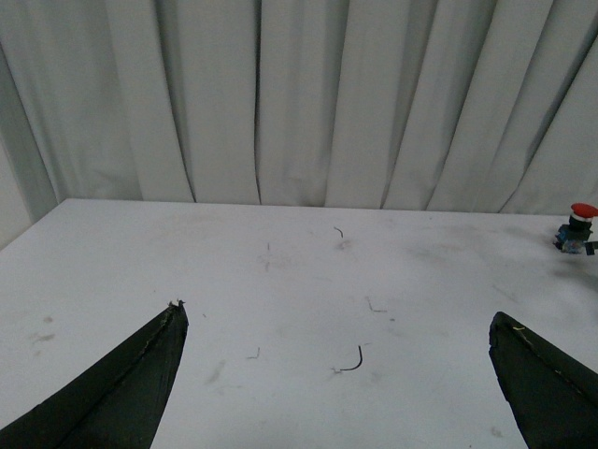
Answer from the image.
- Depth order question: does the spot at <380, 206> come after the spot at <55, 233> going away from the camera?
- yes
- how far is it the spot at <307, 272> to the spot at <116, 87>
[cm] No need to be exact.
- 42 cm
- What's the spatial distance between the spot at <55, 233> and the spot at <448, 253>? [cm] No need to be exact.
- 63 cm
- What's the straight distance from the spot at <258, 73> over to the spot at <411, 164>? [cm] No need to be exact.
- 29 cm
